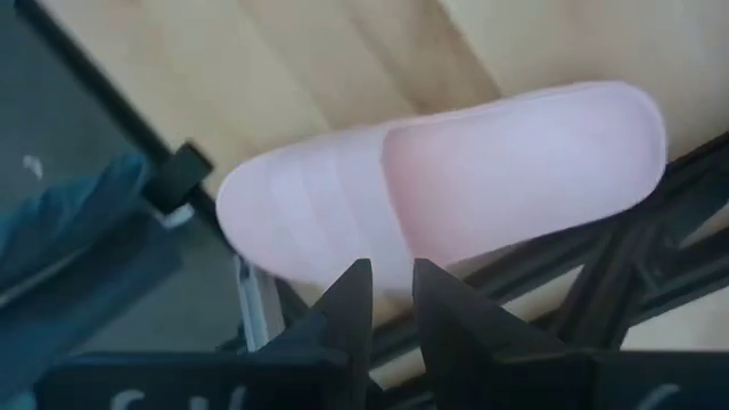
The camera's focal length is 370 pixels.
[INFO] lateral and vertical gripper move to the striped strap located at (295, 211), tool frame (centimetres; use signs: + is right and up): -4.9, -2.1
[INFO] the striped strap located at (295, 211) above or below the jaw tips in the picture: above
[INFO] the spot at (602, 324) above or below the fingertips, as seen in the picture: below
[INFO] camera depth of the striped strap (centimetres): 21.4
